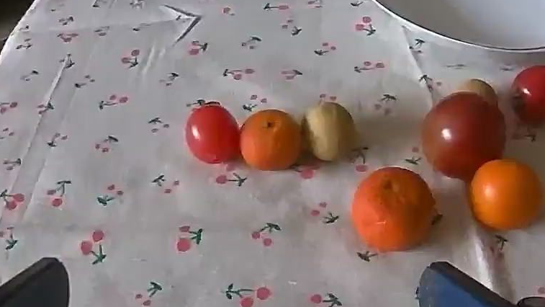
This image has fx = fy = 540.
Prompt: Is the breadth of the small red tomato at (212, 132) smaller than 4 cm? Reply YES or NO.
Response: YES

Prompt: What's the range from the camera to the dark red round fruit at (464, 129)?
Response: about 23.1 cm

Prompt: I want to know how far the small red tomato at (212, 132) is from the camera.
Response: about 26.8 cm

